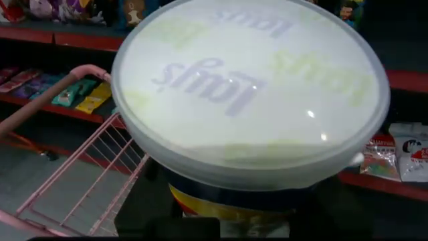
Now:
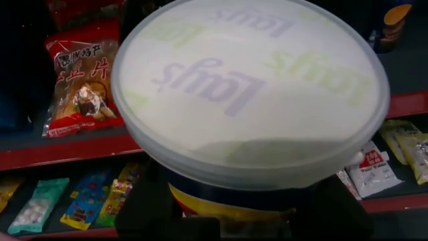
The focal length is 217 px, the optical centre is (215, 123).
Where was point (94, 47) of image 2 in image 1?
out of view
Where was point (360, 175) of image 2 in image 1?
[407, 163]
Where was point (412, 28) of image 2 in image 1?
out of view
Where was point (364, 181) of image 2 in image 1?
[410, 169]
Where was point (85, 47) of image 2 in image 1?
out of view
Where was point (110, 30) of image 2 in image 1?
out of view
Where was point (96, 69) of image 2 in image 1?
out of view
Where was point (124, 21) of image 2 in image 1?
out of view
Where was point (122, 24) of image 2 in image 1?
out of view
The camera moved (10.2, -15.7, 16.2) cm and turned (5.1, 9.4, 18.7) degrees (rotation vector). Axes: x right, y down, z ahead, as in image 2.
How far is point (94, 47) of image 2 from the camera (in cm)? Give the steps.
Match in image 1: out of view, so can't triangulate
Depth by eye ≈ 45.8 cm
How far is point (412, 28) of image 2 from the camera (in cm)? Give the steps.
Match in image 1: out of view, so can't triangulate
Depth by eye ≈ 51.4 cm
